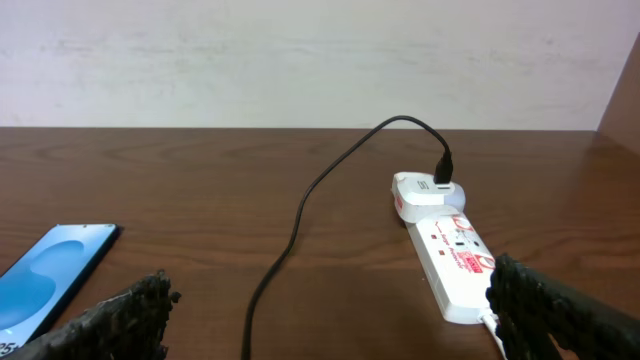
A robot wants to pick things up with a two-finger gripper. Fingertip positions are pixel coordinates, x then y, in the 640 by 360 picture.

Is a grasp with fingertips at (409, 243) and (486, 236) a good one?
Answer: Yes

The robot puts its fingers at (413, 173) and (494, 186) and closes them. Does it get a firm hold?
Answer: No

